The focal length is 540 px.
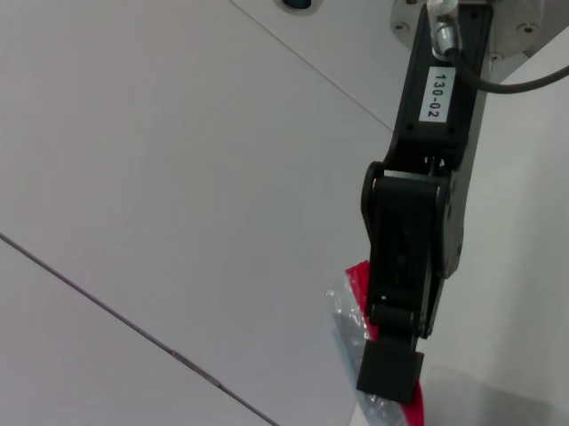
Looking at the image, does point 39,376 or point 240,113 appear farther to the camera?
point 240,113

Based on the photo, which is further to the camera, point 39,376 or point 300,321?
point 300,321

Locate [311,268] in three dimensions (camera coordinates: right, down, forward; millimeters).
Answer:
(31, 50, 505)

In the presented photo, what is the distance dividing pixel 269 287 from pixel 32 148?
223 millimetres

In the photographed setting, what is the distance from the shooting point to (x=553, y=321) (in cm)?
31.2

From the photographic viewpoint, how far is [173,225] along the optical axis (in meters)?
0.46

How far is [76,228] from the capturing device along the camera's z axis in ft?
1.36

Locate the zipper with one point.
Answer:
(357,278)

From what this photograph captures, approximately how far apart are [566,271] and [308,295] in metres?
0.23

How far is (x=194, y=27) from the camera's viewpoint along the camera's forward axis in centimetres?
53.2

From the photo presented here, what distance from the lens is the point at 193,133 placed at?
0.49 meters

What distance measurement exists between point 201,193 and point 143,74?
12.0cm

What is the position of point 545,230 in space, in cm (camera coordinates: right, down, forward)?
(17.9, 1.0, 36.7)

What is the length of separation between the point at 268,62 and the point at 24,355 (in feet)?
1.16

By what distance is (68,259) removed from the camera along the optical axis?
1.330 feet

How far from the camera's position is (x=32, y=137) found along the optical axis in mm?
424

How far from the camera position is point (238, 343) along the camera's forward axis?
449 millimetres
